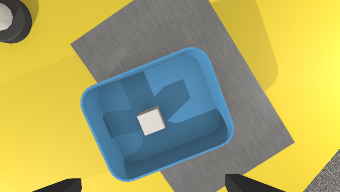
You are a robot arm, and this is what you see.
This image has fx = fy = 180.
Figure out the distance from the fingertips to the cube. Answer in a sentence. The straight-line distance between the gripper tips and the cube is 21.8 centimeters.
